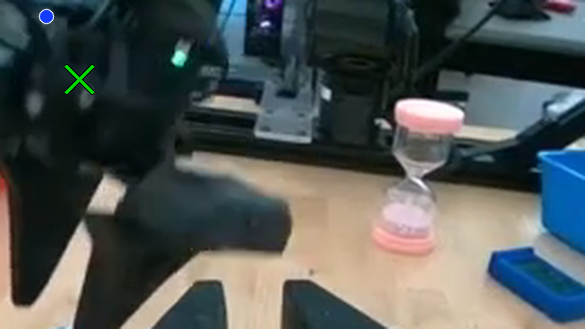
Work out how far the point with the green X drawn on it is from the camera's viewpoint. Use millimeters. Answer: 254
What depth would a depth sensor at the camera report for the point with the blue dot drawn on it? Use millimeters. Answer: 245
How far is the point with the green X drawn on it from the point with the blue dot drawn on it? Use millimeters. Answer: 25
